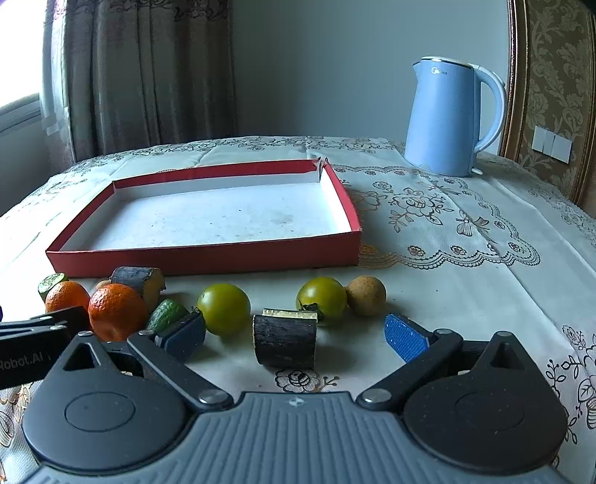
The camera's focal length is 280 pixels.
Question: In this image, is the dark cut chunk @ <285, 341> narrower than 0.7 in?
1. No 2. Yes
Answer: 1

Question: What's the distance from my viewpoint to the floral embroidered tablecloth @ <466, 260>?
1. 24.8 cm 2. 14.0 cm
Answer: 1

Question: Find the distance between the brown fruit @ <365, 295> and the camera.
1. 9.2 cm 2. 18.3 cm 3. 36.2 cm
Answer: 2

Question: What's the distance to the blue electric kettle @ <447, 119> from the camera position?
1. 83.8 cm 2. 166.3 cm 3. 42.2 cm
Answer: 3

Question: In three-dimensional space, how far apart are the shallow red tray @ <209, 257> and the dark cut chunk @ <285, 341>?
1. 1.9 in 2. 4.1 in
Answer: 2

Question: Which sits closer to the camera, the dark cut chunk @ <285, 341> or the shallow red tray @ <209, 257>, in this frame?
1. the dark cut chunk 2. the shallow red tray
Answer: 1

